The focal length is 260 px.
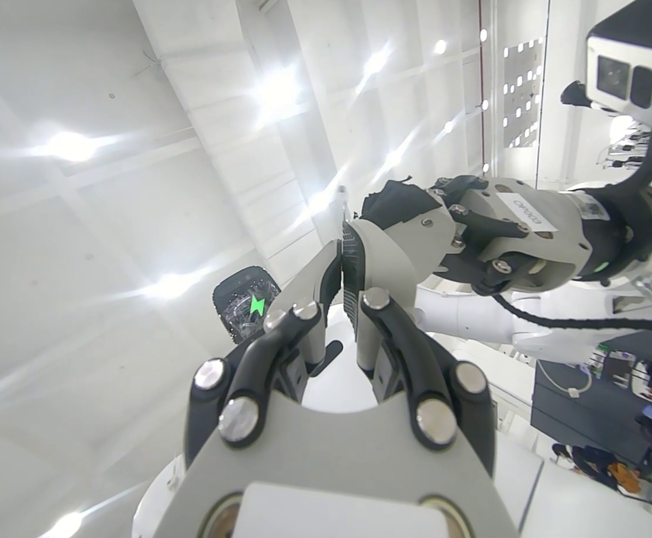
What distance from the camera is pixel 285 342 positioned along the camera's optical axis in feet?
0.289

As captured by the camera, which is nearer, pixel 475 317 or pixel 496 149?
pixel 475 317

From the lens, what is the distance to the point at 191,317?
2886mm

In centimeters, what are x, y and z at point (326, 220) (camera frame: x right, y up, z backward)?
(1.4, 64.6, -333.3)

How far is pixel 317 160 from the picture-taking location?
3.107 meters

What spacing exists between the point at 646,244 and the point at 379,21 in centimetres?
430.1

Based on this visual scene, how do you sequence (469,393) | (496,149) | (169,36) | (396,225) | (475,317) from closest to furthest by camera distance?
(469,393) < (396,225) < (475,317) < (169,36) < (496,149)

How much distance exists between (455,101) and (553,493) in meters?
5.843

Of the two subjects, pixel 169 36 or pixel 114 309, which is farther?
pixel 114 309

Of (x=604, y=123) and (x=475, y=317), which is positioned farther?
(x=604, y=123)

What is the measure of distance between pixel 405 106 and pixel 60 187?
13.407 feet

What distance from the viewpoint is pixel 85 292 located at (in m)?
2.274

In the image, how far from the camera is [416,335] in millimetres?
82

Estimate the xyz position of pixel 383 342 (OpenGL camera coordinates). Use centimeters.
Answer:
(2.0, -2.4, -9.0)

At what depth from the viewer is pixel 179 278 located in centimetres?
263.5

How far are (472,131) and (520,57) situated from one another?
59.57 inches

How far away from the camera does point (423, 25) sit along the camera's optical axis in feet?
10.791

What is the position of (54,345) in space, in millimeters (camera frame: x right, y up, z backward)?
(-2124, -570, -2289)

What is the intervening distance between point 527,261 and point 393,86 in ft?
14.025

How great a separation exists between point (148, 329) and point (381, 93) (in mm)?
3938

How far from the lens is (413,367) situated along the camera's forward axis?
0.242 feet

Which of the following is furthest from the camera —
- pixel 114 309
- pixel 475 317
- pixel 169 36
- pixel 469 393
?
pixel 114 309

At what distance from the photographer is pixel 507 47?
4254mm
